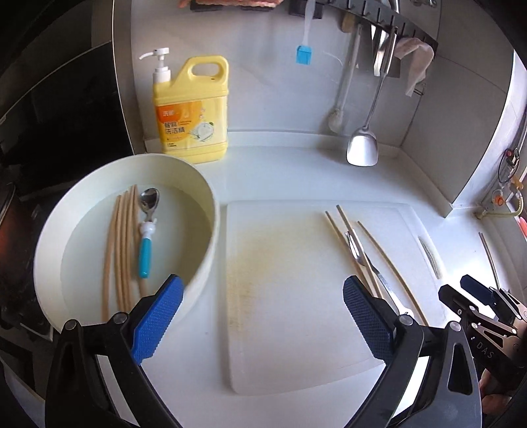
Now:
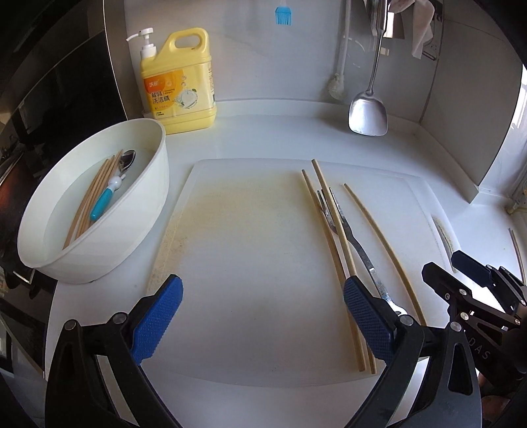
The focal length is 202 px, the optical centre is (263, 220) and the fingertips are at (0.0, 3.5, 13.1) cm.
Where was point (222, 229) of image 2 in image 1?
[279, 273]
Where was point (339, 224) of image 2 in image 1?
[364, 258]
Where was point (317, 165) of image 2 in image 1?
[341, 210]
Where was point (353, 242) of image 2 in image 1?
[373, 269]
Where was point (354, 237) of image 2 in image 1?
[373, 265]
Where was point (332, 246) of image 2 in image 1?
[361, 275]
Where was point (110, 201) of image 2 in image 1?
[151, 251]
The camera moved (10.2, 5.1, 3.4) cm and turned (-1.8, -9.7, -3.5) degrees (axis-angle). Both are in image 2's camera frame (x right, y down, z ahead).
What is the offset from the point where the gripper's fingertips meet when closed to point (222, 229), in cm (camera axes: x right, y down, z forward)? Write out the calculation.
Match in image 1: (279, 273)
Lens distortion: small
Corrected for the turn = (279, 273) rotated by (1.8, 9.7, 3.5) degrees = (311, 270)
Disparity in x = 311 - 222 = 89 px
Pixels from centre = 311 - 263 = 48 px
Depth = (focal length * move right - pixels from centre * move ahead) / disparity = (202 * 10.2 - 48 * 3.4) / 89 = (2060.4 - 163.2) / 89 = 1897.2 / 89 = 21.3 cm
Right of the camera = (x - centre x) * depth / focal length = (222 - 263) * 21.3 / 202 = -4.3 cm
Down from the camera = (y - centre y) * depth / focal length = (229 - 220) * 21.3 / 202 = 0.9 cm
Offset = (right, down, depth) - fingertips = (-4.3, 0.9, 21.3) - (0.0, 3.5, 13.1) = (-4.3, -2.6, 8.2) cm
Between the fingers? no
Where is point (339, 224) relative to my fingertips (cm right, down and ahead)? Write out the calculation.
Match in image 1: (364, 258)
Lens distortion: too large to triangulate
Estimated depth ≈ 18.9 cm
Right of the camera ≈ 7.4 cm
Down from the camera ≈ 0.4 cm
Offset = (right, down, depth) - fingertips = (7.4, 0.4, 18.9) - (0.0, 3.5, 13.1) = (7.4, -3.1, 5.8) cm
Between the fingers? no
